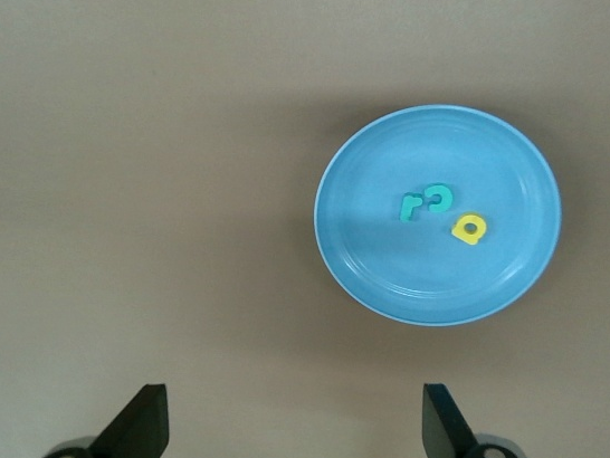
**Is the spot at pixel (470, 13) or the spot at pixel (374, 315) the nearer one? Use a full sentence.**
Out of the spot at pixel (470, 13) and the spot at pixel (374, 315), closest to the camera is the spot at pixel (470, 13).

**checking depth order, the spot at pixel (54, 212) or the spot at pixel (322, 144) nearer the camera? Use a full sentence.**
Looking at the spot at pixel (54, 212) and the spot at pixel (322, 144), what sits nearer the lens is the spot at pixel (322, 144).

**How far off is the spot at pixel (482, 184) from whoever took this picture? Use a full sentence.**
Along the camera's viewing axis, the spot at pixel (482, 184) is 34.7 centimeters out.

**Estimate the camera's range to the spot at pixel (383, 388). Use a full sentence.**
The photo places the spot at pixel (383, 388) at a depth of 46.1 centimeters.

**What's the depth of the spot at pixel (74, 191) in this frame? Use a full sentence.**
The spot at pixel (74, 191) is at a depth of 44.6 centimeters.

